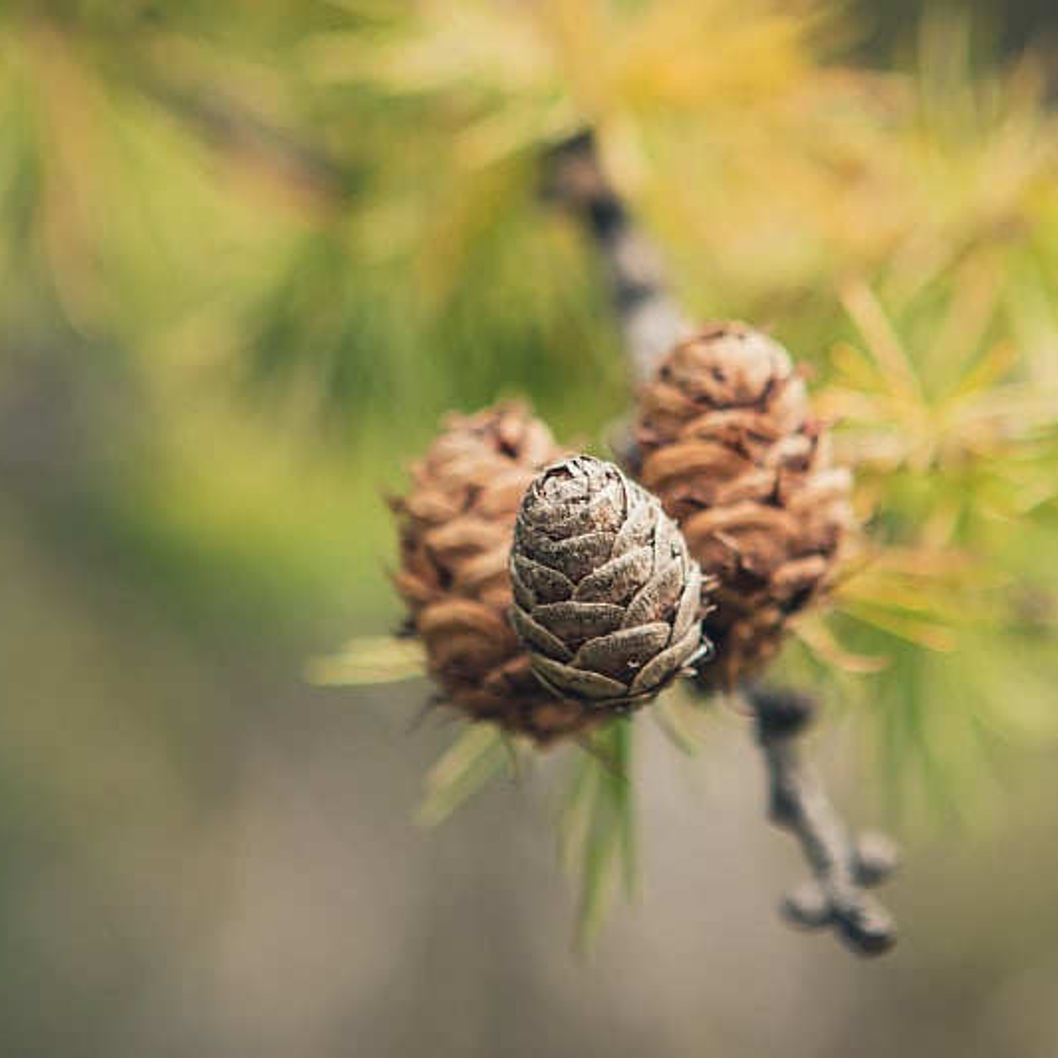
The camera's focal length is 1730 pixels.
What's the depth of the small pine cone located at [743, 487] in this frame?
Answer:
14.3 cm
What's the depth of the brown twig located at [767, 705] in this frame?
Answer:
14.8 cm
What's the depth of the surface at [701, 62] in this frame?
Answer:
19.9 cm
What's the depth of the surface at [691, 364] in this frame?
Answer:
14.6 cm
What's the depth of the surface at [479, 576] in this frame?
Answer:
14.5 cm
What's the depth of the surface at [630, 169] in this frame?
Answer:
19.6 cm
